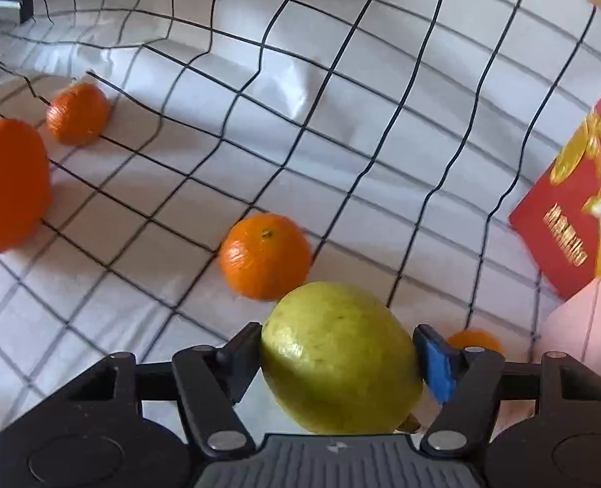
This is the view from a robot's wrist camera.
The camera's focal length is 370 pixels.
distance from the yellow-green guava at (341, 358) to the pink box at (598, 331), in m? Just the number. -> 0.127
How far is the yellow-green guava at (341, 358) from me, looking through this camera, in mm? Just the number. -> 104
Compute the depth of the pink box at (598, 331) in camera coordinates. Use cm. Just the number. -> 12.8
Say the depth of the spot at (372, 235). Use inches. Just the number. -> 8.5
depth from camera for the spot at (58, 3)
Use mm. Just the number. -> 261
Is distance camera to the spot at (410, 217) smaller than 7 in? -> No
